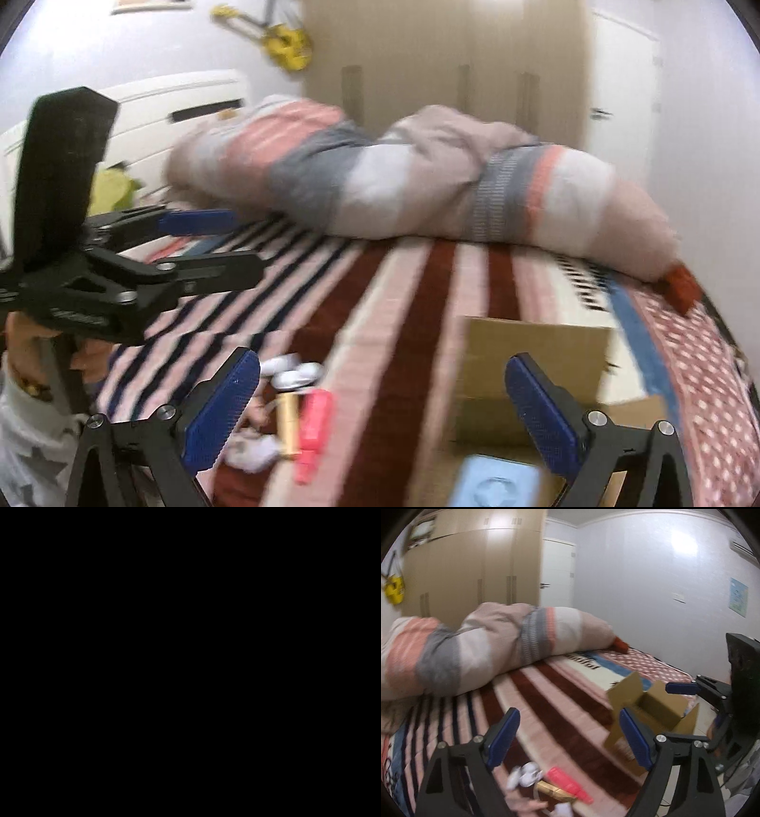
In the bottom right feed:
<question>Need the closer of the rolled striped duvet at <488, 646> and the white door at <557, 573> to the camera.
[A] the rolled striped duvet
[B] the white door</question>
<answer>A</answer>
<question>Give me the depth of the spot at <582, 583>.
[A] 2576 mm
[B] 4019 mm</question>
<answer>A</answer>
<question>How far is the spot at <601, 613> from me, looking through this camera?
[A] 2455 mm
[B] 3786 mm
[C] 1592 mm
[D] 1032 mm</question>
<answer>A</answer>
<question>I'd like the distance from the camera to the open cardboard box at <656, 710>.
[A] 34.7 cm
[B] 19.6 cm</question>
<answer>A</answer>
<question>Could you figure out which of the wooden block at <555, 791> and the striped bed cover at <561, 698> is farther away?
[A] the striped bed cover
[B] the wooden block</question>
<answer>A</answer>
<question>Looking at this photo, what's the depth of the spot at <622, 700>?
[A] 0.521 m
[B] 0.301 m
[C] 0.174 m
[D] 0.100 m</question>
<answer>B</answer>
